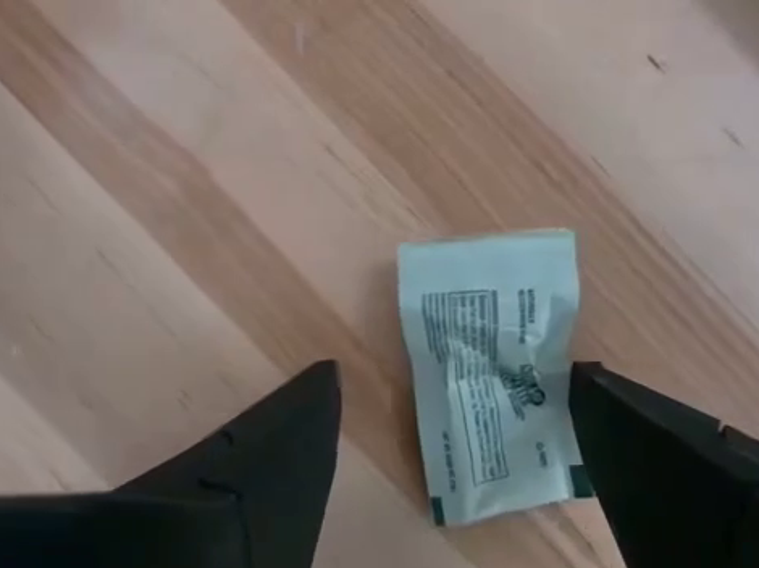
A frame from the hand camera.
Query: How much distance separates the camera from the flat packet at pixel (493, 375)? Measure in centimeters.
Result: roughly 9.8 cm
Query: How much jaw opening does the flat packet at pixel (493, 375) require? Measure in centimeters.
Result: roughly 3.0 cm
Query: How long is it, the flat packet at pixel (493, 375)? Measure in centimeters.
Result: roughly 5.3 cm
